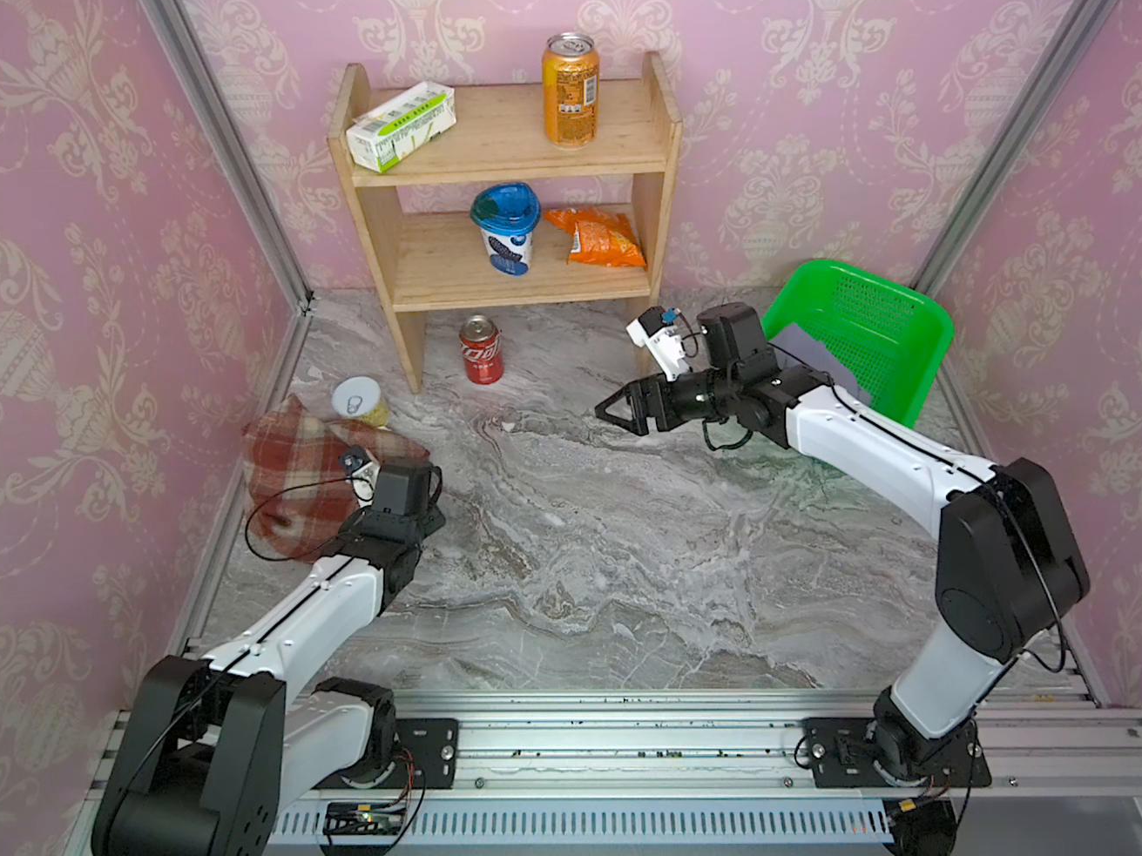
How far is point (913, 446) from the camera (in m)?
0.542
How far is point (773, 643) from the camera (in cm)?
83.6
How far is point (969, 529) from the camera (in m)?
0.460
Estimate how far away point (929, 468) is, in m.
0.517
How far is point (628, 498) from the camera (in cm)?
96.3
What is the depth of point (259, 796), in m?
0.426
